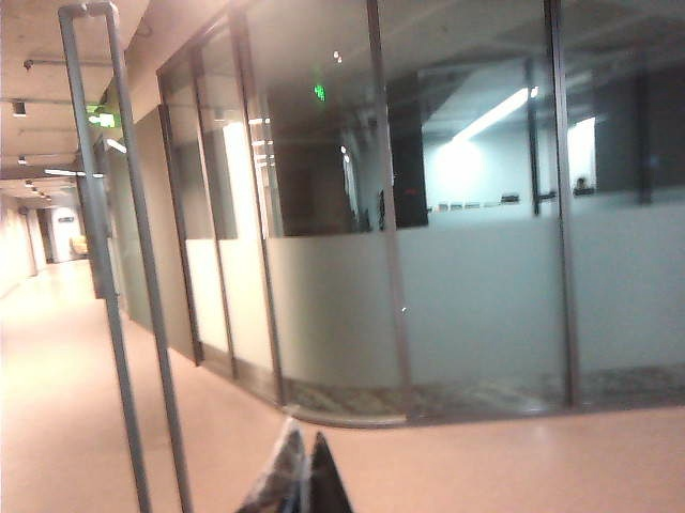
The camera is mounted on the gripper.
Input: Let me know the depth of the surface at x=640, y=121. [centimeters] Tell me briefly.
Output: The depth is 256 centimetres.
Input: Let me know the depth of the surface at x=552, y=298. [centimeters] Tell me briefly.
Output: The depth is 271 centimetres.
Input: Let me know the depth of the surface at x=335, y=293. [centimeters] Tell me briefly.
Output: The depth is 283 centimetres.
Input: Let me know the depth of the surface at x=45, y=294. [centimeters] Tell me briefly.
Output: The depth is 565 centimetres.
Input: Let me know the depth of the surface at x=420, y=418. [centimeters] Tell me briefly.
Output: The depth is 282 centimetres.
